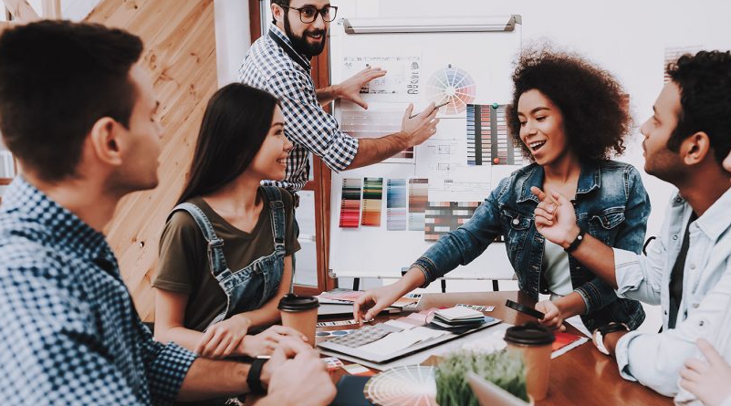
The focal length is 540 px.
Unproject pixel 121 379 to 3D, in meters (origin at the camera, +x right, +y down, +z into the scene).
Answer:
(-0.30, 0.21, 0.68)

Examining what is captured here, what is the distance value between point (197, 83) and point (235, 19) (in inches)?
21.5

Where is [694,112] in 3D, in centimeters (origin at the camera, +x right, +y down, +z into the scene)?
(81, -22, 127)

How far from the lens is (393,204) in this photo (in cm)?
240

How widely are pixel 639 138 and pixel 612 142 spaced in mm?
860

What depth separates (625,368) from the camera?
1066 millimetres

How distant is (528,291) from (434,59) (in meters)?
1.13

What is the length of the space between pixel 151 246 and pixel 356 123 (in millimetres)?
2161

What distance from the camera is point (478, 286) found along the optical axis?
321 cm

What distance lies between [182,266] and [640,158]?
2382 mm

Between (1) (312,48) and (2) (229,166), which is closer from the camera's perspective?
(2) (229,166)

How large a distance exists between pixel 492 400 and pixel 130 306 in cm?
60

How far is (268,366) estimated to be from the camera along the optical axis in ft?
3.48

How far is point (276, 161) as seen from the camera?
1703 mm

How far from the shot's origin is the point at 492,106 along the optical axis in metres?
2.40

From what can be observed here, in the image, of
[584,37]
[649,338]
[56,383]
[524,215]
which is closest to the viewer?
[56,383]

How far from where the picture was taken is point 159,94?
3.85 m

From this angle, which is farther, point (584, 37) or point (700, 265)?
point (584, 37)

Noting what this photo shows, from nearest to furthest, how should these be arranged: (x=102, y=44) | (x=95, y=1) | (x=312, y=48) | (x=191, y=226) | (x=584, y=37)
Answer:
(x=102, y=44)
(x=191, y=226)
(x=312, y=48)
(x=584, y=37)
(x=95, y=1)

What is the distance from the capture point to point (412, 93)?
2457 millimetres

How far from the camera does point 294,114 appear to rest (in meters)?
2.18

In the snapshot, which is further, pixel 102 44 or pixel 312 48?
pixel 312 48

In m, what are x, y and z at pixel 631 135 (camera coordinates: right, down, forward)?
(1.15, -0.29, 2.27)
